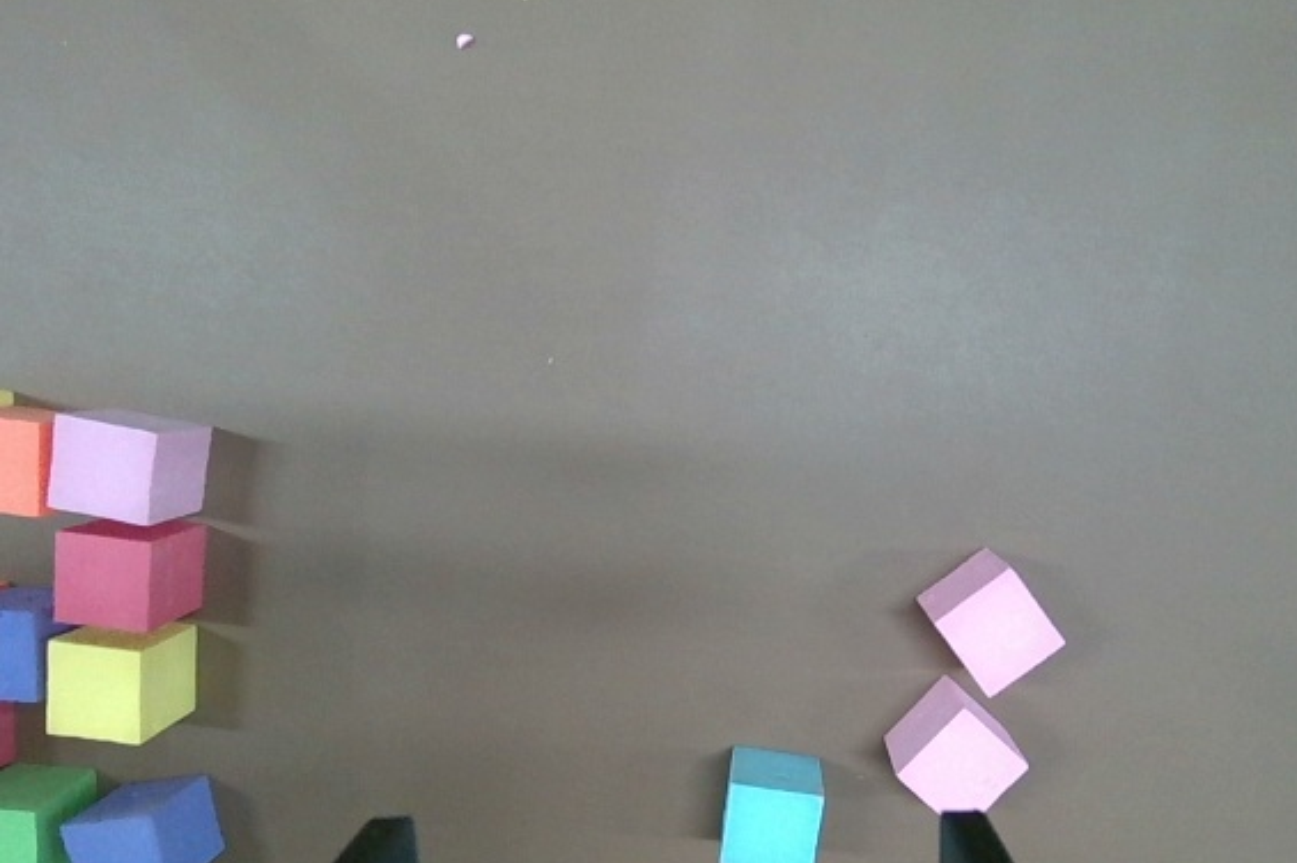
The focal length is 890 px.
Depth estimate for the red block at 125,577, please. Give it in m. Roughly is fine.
approximately 0.55 m
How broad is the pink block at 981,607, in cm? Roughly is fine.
approximately 6 cm
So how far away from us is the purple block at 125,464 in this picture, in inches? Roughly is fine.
approximately 21 in
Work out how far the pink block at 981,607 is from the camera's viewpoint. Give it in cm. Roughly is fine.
approximately 55 cm
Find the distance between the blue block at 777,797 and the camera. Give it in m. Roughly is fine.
approximately 0.57 m
